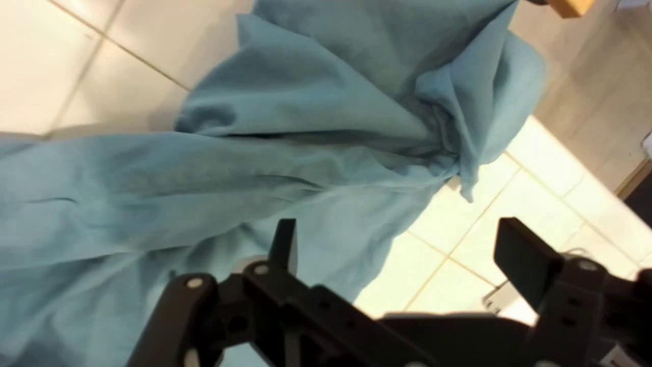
**cloth visible? (yes/no)**
Yes

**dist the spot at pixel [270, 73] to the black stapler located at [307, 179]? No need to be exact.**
Black stapler not visible

